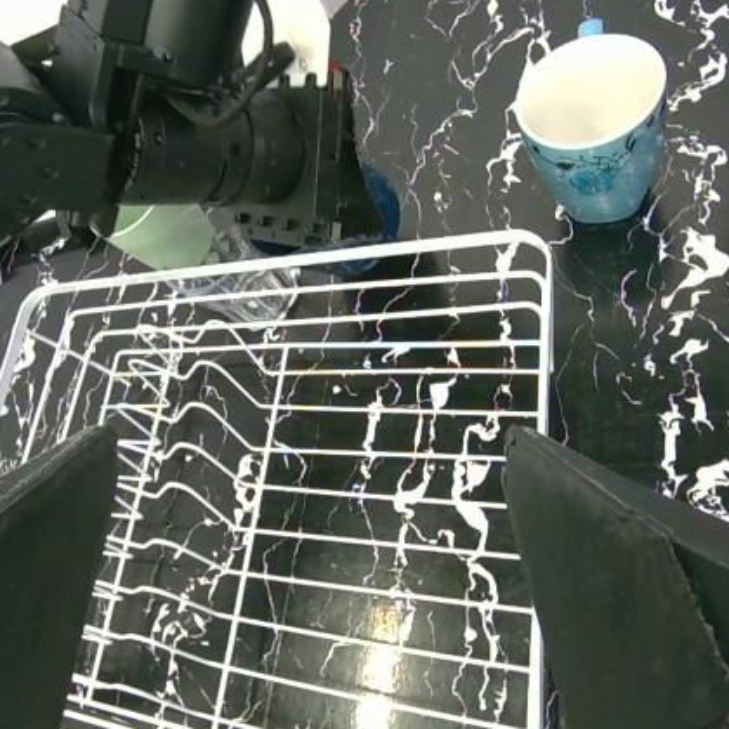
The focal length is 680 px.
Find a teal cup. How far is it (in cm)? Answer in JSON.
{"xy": [592, 105], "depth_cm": 42.2}
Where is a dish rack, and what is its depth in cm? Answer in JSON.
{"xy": [311, 596], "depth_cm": 45.8}
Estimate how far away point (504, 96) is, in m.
0.544
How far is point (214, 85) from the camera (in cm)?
29.4
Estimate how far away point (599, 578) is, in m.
0.098
